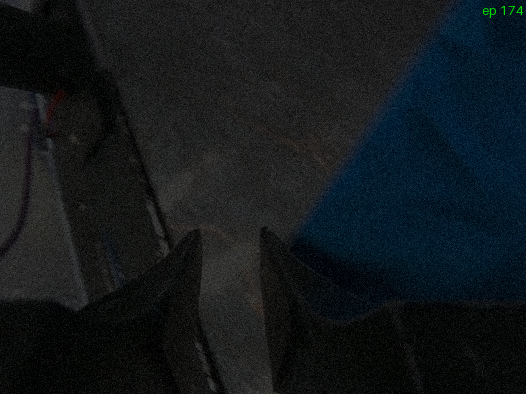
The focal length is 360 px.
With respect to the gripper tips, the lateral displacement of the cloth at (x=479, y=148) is 75 mm right.
